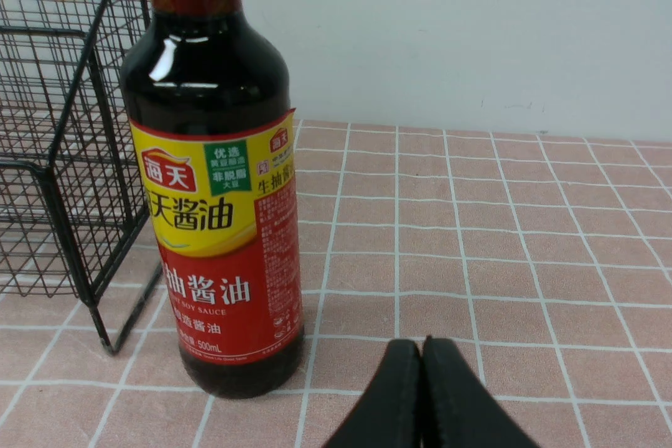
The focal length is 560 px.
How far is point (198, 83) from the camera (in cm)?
18.9
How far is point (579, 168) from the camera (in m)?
0.54
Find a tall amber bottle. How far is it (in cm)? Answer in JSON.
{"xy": [205, 75], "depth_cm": 19.0}
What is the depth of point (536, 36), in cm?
54.3
